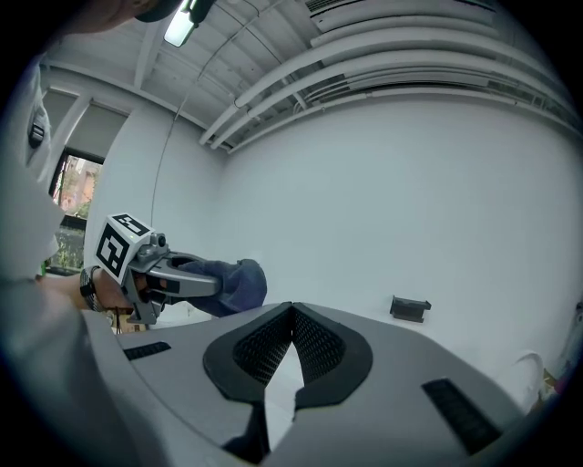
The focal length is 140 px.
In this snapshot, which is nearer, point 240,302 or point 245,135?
point 240,302

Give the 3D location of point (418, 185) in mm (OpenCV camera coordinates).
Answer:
(664, -270, 563)

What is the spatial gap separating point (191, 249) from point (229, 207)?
750 millimetres

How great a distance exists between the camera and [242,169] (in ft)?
4.866

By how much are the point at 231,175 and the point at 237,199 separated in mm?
458

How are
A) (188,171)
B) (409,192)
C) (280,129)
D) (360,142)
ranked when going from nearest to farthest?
1. (409,192)
2. (360,142)
3. (280,129)
4. (188,171)

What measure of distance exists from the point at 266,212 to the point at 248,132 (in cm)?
144.7

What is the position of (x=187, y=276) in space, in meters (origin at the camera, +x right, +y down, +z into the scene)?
(-0.140, 0.053, 0.149)

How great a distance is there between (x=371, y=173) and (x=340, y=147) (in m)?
0.321

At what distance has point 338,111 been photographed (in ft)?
2.947

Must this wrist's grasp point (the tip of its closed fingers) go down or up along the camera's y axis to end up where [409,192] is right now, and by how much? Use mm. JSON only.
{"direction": "up", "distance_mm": 283}

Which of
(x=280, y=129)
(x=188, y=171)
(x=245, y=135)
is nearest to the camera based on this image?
(x=280, y=129)

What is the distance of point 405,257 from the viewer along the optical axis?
1.849 ft

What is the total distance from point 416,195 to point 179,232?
220.5 centimetres

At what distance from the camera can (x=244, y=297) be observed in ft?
0.554

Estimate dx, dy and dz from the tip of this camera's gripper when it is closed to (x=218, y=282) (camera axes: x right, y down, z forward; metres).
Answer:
(-0.099, 0.011, 0.065)

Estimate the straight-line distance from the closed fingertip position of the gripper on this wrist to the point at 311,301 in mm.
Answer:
782

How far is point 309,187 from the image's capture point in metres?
0.938

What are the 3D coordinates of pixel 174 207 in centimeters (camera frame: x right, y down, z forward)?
(-143.3, -34.0, 131.7)

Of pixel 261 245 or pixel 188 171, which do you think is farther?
pixel 188 171

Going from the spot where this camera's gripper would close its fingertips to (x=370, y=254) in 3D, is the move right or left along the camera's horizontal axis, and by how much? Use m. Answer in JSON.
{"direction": "right", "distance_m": 0.405}

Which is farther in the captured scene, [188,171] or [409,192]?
[188,171]

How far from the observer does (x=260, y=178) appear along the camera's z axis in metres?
1.261

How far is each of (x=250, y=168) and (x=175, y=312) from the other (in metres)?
1.684

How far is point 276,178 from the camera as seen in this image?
1136 millimetres

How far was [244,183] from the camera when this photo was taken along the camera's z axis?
1395 mm

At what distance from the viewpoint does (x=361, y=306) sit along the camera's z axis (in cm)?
64.0
